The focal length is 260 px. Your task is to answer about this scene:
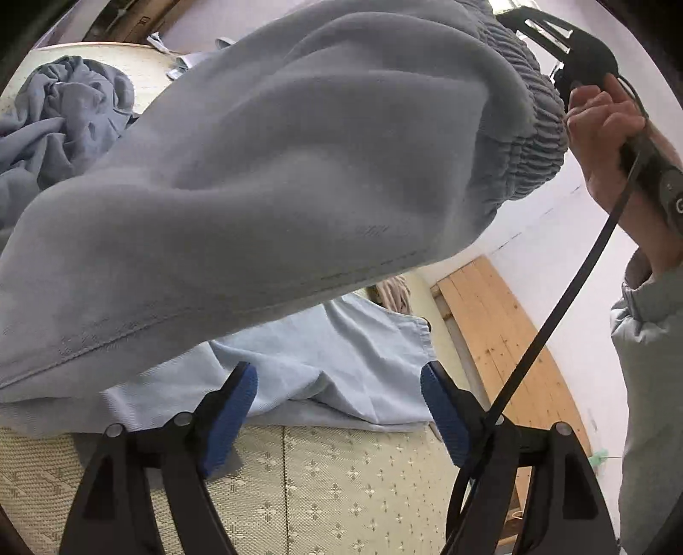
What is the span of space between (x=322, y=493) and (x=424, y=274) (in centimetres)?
160.6

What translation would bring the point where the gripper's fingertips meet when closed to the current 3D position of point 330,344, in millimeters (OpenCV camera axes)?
(-9, 33, 223)

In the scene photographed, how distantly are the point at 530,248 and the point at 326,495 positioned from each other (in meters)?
1.817

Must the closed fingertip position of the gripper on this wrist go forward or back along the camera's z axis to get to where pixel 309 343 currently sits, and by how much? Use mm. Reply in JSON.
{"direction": "forward", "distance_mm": 186}

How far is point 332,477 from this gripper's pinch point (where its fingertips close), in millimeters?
169

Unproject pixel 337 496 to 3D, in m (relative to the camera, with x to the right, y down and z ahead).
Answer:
(0.000, 0.198, 0.203)

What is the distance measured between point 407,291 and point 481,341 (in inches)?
36.20

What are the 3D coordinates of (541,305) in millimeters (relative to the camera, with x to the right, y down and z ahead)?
(1167, 58, 1174)

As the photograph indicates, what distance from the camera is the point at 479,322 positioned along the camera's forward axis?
1347mm

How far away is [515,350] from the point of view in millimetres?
1116

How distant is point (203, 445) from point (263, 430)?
153 millimetres

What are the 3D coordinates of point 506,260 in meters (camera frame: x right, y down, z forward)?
(1.119, -0.230, 1.476)

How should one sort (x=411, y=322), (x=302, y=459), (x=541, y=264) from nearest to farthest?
(x=302, y=459), (x=411, y=322), (x=541, y=264)

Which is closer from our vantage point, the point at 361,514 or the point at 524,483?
the point at 361,514

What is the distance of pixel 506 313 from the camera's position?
4.121 ft

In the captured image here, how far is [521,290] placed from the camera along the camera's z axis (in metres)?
1.307

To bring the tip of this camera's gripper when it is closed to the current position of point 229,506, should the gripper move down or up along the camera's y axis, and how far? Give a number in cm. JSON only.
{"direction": "down", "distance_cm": 11.1}

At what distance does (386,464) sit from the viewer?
295 millimetres

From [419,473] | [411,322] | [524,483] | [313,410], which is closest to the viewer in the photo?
[313,410]

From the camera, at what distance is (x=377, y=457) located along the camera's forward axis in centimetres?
29.1

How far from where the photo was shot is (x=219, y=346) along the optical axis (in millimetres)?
203

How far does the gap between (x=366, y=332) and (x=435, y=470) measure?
30.4 cm

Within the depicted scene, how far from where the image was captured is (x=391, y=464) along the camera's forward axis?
11.85 inches

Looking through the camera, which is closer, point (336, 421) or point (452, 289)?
point (336, 421)

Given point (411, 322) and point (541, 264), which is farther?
point (541, 264)

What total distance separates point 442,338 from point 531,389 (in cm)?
54.2

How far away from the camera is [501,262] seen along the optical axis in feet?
4.916
